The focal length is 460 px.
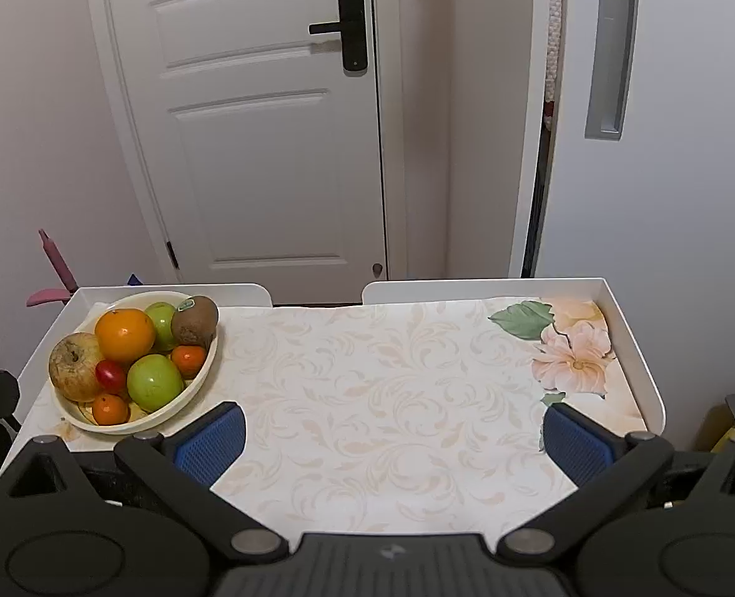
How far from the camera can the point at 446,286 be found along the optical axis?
0.498 m

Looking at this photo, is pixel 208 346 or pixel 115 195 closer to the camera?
pixel 208 346

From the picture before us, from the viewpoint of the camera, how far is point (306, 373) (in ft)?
1.489

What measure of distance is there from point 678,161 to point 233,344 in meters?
0.564

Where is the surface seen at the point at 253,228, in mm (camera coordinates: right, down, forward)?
(-375, -231, 1494)

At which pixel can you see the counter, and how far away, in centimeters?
[384,386], 43.6 centimeters

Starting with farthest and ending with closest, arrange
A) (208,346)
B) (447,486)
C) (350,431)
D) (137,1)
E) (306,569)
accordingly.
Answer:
(137,1)
(208,346)
(350,431)
(447,486)
(306,569)

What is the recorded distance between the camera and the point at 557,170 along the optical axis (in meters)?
0.480

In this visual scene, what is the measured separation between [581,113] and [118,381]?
54.2 centimetres

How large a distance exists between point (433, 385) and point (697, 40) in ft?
1.571

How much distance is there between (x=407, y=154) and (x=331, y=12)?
0.467 m

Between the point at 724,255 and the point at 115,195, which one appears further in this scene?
the point at 115,195

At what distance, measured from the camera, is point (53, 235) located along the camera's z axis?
1.005 metres

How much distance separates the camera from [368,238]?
1.498 meters

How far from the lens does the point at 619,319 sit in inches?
17.03

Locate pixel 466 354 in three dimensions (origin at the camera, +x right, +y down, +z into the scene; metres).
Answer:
(0.100, 0.056, 0.460)

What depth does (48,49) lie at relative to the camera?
2.835ft

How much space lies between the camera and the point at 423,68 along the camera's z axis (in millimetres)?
1129
